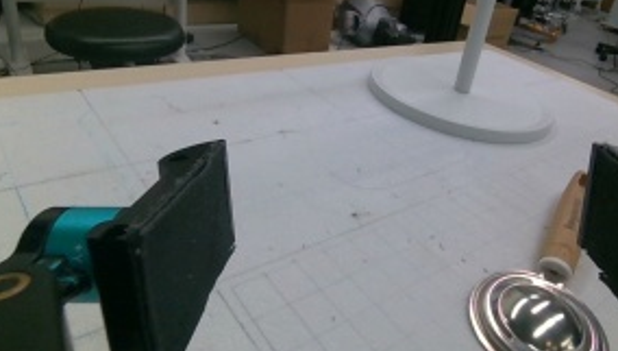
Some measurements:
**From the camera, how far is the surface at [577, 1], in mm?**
Approx. 4076 millimeters

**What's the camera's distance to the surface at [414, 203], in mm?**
Approx. 336 millimeters

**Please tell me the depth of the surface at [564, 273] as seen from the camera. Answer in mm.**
Approx. 276 millimeters

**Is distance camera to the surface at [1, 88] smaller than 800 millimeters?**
Yes

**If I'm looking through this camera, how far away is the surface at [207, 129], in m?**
Approx. 0.39 meters

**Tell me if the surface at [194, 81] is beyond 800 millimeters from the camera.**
No

